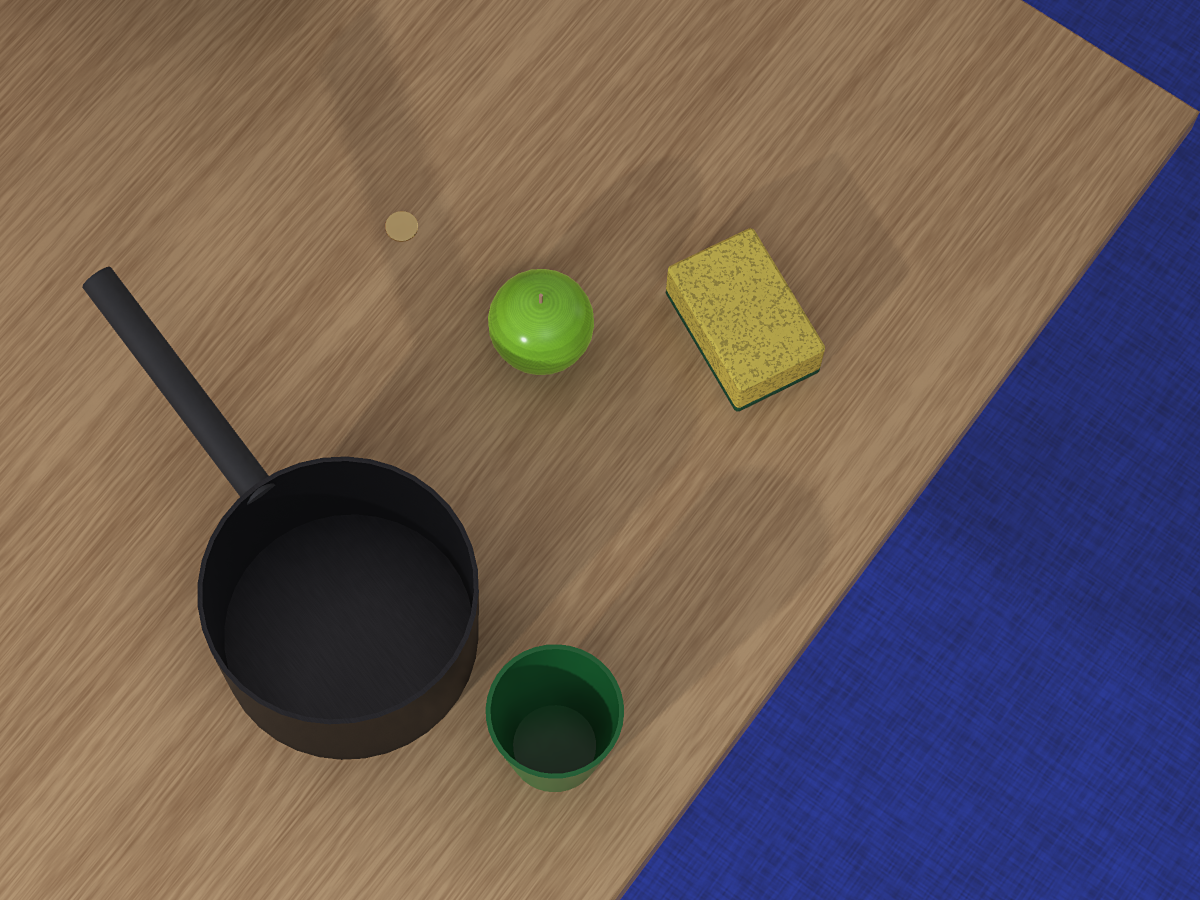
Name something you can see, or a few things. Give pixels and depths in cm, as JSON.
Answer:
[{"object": "cup", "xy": [554, 715], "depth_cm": 164.1}, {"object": "coin", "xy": [401, 226], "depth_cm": 176.3}]

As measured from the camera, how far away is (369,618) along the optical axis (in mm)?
1662

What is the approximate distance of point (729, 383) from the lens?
5.579ft

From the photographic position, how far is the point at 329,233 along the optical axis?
1763mm

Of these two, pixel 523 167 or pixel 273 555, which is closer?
pixel 273 555

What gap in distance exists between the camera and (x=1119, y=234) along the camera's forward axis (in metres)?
2.63

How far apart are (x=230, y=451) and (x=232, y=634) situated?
0.13m

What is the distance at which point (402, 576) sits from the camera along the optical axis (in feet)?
5.49

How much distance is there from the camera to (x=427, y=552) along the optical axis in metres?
1.68

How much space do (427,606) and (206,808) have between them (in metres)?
0.19

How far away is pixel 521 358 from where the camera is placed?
1.69m

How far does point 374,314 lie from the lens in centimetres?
174.2

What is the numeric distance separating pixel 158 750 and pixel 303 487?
0.19 meters

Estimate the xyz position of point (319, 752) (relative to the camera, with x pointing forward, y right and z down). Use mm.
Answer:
(1619, -175, 188)

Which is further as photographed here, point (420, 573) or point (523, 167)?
point (523, 167)

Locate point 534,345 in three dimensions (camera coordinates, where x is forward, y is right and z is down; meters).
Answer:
(1.677, -0.042, -0.067)

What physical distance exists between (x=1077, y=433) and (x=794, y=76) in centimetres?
84.5
